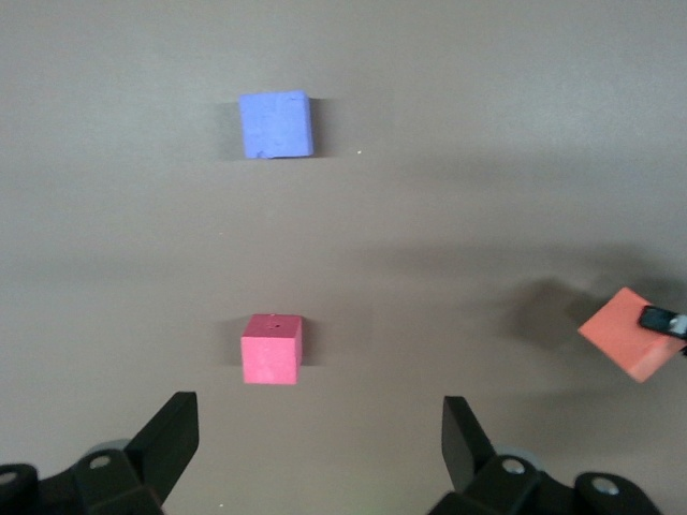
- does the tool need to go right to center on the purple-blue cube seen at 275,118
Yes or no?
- no
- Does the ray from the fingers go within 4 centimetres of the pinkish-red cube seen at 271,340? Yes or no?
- no
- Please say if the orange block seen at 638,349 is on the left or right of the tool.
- right
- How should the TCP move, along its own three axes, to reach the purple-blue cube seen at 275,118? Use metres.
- 0.057 metres to the left, 0.177 metres up, 0.242 metres forward
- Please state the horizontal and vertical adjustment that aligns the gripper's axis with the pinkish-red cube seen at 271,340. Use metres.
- 0.073 metres to the left, 0.050 metres down
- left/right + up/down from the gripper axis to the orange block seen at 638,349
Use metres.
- 0.304 metres to the right, 0.048 metres down
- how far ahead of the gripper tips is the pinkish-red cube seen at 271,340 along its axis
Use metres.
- 0.289 metres
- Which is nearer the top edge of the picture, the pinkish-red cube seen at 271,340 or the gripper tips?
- the pinkish-red cube seen at 271,340
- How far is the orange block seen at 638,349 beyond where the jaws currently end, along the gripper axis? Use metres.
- 0.249 metres
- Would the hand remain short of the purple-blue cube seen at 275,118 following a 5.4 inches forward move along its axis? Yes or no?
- yes
